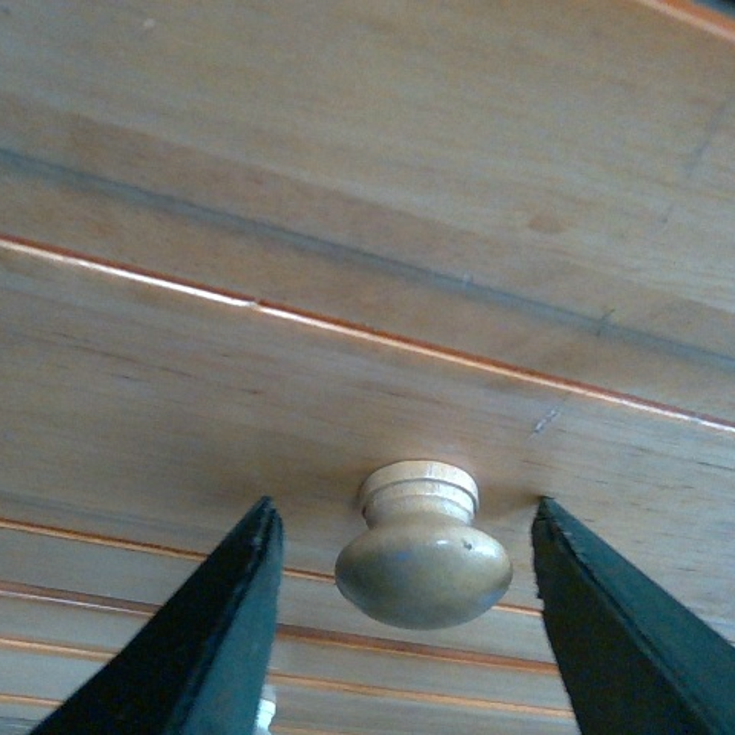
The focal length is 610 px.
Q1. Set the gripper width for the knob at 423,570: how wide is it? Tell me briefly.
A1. The true width of the knob at 423,570 is 2.2 centimetres.

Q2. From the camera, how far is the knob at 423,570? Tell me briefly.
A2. From the viewpoint of this photo, the knob at 423,570 is 8.2 centimetres away.

